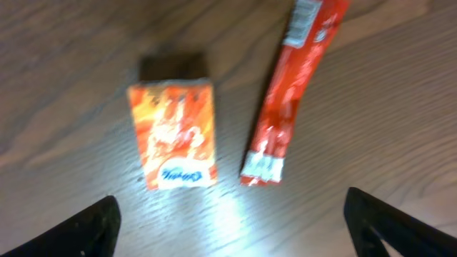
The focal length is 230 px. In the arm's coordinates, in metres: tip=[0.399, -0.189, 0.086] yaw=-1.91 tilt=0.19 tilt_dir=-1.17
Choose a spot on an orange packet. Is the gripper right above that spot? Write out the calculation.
Orange packet: at (173, 135)
Where the gripper would land: (213, 153)
Gap right in the picture ≈ -0.026 m
Gap up in the picture ≈ 0.012 m
Picture right, in the arm's axes = (cos(yaw), sin(yaw)) = (cos(-1.91), sin(-1.91)) = (-0.333, -0.943)
Picture up, in the arm's axes = (-sin(yaw), cos(yaw)) = (0.943, -0.333)
Move = gap right × picture right + gap up × picture up = -0.026 × (-0.333, -0.943) + 0.012 × (0.943, -0.333) = (0.020, 0.021) m
New position = tip + move = (0.399, -0.189) + (0.020, 0.021) = (0.419, -0.168) m
Distance to move = √(0.020² + 0.021²) = 0.029 m
Lined up (within 0.02 m)? 0.029 ≥ 0.02, so no
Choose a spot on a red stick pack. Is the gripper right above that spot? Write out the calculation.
Red stick pack: at (295, 85)
Where the gripper would land: (213, 153)
Gap right in the picture ≈ 0.062 m
Gap up in the picture ≈ 0.041 m
Picture right, in the arm's axes = (cos(yaw), sin(yaw)) = (cos(-1.91), sin(-1.91)) = (-0.333, -0.943)
Picture up, in the arm's axes = (-sin(yaw), cos(yaw)) = (0.943, -0.333)
Move = gap right × picture right + gap up × picture up = 0.062 × (-0.333, -0.943) + 0.041 × (0.943, -0.333) = (0.018, -0.072) m
New position = tip + move = (0.399, -0.189) + (0.018, -0.072) = (0.417, -0.261) m
Distance to move = √(0.018² + (-0.072)²) = 0.074 m
Lined up (within 0.02 m)? 0.074 ≥ 0.02, so no
